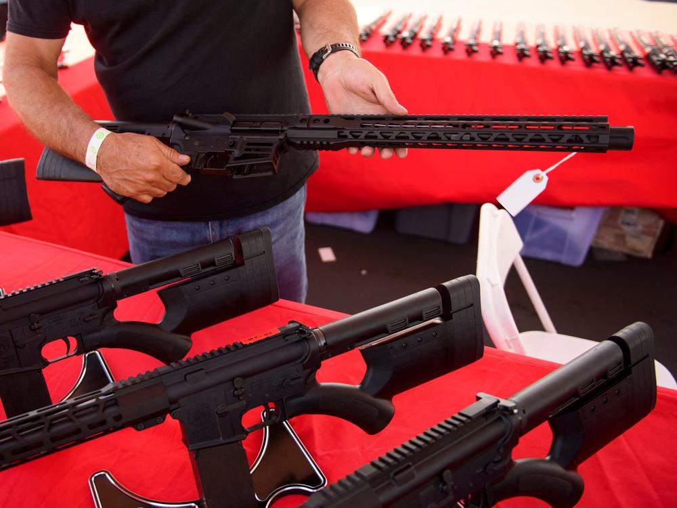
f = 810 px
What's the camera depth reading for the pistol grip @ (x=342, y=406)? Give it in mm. 1047 mm
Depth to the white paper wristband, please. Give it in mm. 1267 mm
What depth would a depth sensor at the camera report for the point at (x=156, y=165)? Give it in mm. 1218 mm
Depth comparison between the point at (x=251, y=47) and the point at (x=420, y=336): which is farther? the point at (x=251, y=47)
